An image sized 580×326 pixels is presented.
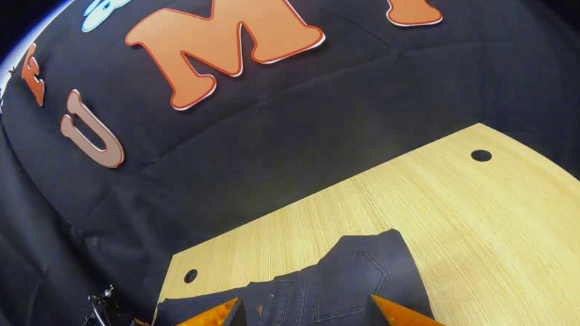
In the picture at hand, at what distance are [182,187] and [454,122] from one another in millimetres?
789

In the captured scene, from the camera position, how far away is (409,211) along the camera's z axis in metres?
0.414

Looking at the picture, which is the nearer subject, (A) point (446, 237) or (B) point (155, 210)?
(A) point (446, 237)

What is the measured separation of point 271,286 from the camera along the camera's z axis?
377 millimetres

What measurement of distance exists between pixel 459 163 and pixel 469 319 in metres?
0.406

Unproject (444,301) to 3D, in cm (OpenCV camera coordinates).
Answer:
(21.9, 20.7, 21.8)

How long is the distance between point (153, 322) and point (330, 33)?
916 millimetres

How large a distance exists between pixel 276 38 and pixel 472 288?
586 mm

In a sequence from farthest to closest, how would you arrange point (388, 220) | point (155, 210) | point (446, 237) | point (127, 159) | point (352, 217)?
point (155, 210), point (127, 159), point (352, 217), point (388, 220), point (446, 237)

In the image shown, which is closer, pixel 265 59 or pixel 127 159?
pixel 265 59

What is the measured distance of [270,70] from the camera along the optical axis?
0.443m

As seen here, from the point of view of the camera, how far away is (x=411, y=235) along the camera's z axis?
1.182 ft

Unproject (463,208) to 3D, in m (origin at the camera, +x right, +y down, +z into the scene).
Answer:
(0.328, 0.081, 0.347)

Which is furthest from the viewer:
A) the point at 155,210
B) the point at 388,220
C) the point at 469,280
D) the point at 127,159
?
the point at 155,210

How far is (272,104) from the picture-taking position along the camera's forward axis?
0.485m

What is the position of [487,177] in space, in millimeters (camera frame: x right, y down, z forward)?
(425, 9, 375)

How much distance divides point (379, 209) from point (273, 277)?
281mm

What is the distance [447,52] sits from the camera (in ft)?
1.390

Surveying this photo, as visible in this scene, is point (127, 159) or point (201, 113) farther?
point (127, 159)

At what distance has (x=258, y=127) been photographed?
1.684 ft

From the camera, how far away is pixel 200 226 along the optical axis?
671mm

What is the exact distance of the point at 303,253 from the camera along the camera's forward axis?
1.491 feet

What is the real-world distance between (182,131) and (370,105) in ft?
1.417
